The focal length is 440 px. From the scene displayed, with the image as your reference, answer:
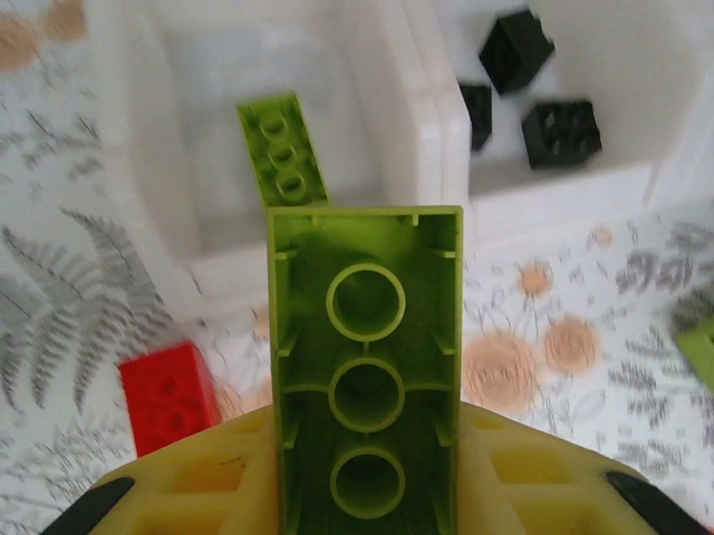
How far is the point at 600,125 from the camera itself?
0.23 m

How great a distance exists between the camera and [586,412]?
0.22 meters

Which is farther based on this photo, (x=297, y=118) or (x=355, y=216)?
(x=297, y=118)

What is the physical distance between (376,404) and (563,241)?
0.19 m

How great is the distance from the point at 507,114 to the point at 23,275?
0.891 ft

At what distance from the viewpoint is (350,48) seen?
23.2 centimetres

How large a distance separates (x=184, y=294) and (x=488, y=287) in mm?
148

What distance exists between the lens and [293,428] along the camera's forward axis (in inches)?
3.17

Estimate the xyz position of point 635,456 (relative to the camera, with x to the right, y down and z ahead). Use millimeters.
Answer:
(136, 94, 214)

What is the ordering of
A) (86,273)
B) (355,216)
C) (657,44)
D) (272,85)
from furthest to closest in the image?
1. (272,85)
2. (86,273)
3. (657,44)
4. (355,216)

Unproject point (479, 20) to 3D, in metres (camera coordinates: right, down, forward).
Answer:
(0.073, -0.152, 0.265)

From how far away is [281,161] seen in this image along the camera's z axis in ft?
0.70

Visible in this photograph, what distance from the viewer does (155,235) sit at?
15.9 cm

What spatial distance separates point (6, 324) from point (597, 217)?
0.29 m

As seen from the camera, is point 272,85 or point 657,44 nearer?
point 657,44

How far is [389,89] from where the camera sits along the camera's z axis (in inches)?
7.07

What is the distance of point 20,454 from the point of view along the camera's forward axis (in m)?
0.20

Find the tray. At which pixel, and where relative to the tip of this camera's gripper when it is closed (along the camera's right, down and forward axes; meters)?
[430,134], offset (0.024, -0.084, 0.067)
